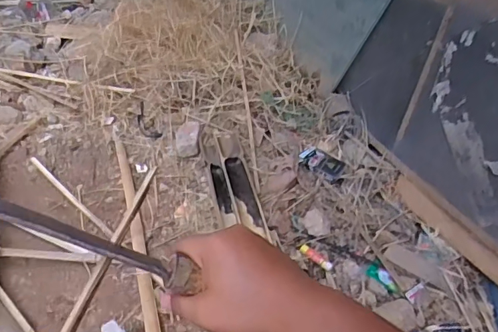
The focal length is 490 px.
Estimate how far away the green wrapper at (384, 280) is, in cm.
93.9
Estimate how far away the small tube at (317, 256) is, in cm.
100.3
